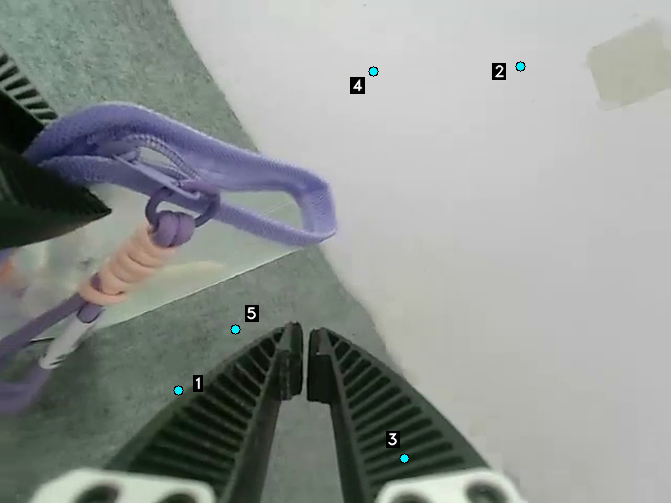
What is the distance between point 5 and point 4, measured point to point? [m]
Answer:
0.287
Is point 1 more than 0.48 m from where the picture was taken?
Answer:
no
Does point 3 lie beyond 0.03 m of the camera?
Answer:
yes
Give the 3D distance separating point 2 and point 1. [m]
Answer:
0.399
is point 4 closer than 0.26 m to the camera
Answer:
no
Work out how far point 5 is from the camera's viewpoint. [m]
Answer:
0.423
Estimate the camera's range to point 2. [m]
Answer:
0.428
